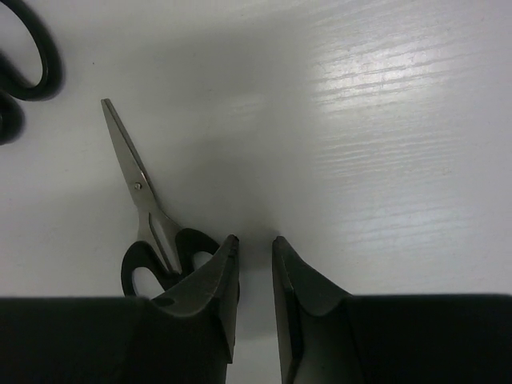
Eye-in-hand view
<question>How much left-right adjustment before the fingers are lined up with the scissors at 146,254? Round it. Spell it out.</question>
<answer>left: five centimetres</answer>
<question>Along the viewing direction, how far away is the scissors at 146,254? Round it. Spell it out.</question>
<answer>fifteen centimetres</answer>
